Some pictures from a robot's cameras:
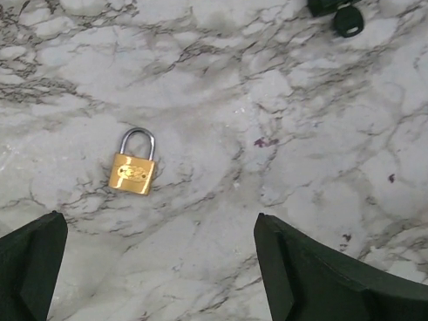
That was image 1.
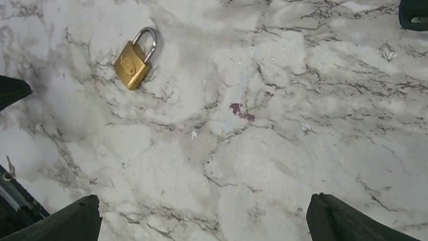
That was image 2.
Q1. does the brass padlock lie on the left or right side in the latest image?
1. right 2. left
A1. 2.

